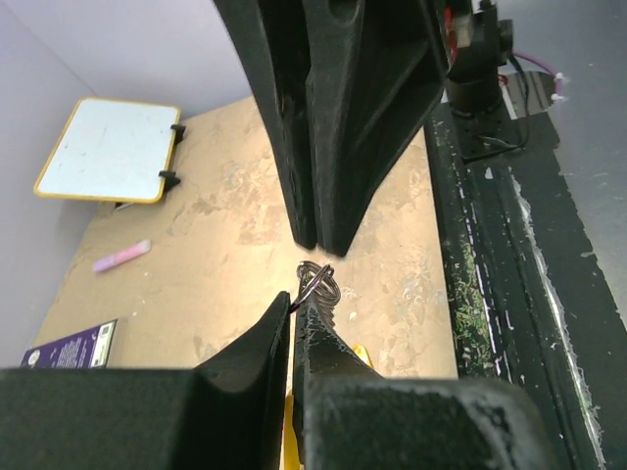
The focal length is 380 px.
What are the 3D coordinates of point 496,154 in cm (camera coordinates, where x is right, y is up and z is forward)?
(22.6, 10.7, 48.2)

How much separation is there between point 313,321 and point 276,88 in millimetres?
73

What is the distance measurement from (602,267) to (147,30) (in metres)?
0.86

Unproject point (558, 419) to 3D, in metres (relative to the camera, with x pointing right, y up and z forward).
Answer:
(0.203, -0.153, 0.319)

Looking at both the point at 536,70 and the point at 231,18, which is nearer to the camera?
the point at 231,18

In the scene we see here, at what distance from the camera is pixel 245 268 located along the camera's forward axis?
556 mm

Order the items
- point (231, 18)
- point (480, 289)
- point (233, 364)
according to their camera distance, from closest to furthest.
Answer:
1. point (233, 364)
2. point (231, 18)
3. point (480, 289)

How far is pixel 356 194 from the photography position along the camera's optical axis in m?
0.13

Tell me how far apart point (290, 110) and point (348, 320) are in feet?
1.17

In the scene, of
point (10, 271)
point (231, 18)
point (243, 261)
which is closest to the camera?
point (231, 18)

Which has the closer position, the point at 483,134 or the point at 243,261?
the point at 483,134

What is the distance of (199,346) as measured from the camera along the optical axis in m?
0.51

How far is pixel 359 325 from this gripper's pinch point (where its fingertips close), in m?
0.31

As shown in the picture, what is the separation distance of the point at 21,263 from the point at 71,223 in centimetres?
12.7

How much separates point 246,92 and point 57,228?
48.9 centimetres

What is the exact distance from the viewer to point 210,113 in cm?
84.9

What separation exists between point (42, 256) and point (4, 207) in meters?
0.11

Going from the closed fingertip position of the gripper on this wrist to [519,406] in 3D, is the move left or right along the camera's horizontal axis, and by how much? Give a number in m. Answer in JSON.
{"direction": "right", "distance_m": 0.026}

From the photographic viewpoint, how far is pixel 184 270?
1.985ft

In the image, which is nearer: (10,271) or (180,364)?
(180,364)

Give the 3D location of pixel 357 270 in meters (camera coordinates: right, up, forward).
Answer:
(0.048, -0.041, 0.479)

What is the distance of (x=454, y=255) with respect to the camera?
0.45m

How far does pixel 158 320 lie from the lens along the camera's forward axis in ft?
1.87

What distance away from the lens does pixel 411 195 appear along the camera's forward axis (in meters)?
0.51

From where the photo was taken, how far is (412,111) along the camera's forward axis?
0.473 feet

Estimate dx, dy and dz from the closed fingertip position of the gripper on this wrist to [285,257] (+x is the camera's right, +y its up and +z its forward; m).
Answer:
(-0.038, -0.001, 0.389)

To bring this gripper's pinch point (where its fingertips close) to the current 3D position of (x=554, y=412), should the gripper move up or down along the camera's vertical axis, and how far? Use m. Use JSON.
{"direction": "down", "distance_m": 0.124}
